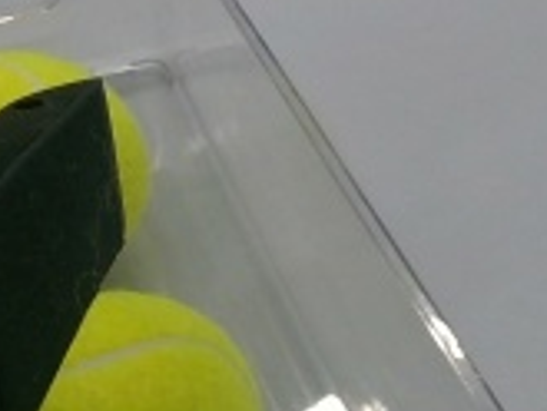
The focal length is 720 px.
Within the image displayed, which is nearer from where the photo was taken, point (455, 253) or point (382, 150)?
point (455, 253)

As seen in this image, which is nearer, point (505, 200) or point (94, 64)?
point (505, 200)

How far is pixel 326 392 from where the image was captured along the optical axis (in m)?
0.211

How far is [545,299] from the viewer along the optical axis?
0.768ft

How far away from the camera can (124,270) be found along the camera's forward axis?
229mm

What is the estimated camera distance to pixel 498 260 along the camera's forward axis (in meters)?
0.242

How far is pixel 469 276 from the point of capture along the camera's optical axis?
0.780 feet

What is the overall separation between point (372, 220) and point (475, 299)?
0.305ft

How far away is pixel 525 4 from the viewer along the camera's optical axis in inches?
12.78

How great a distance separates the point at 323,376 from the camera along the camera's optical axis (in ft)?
0.703

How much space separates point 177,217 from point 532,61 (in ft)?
0.558

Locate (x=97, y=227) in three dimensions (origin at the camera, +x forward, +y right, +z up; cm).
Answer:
(9.6, -2.2, -0.3)

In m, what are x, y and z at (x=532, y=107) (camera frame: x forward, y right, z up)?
(0.286, 0.107, 0.040)

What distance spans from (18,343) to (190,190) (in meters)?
0.173

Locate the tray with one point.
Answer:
(323, 207)

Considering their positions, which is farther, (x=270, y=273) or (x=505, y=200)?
(x=505, y=200)

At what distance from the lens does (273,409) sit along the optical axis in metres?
0.207
